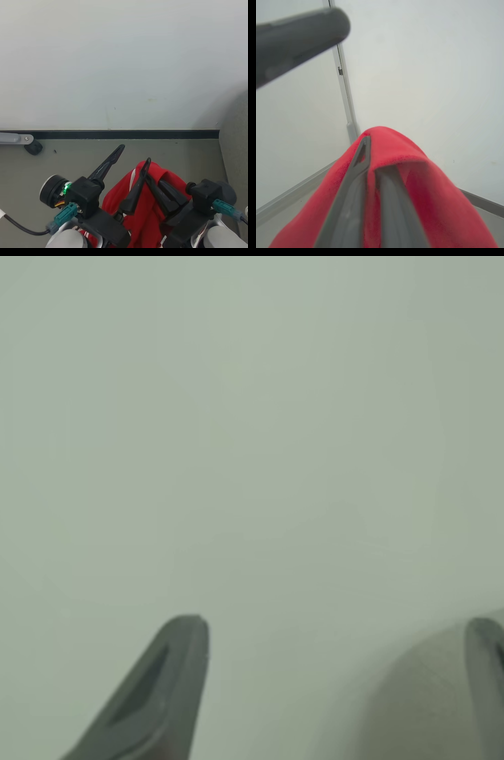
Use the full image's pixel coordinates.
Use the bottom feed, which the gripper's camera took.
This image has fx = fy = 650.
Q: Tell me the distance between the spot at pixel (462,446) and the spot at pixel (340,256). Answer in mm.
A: 243 mm
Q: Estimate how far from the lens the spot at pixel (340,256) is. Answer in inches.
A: 24.0 in
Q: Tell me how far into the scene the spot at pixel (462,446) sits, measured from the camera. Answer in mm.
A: 717 mm
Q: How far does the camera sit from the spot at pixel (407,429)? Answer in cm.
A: 68.1 cm
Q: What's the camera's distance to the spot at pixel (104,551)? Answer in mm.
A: 570 mm
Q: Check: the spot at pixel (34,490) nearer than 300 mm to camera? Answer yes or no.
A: No
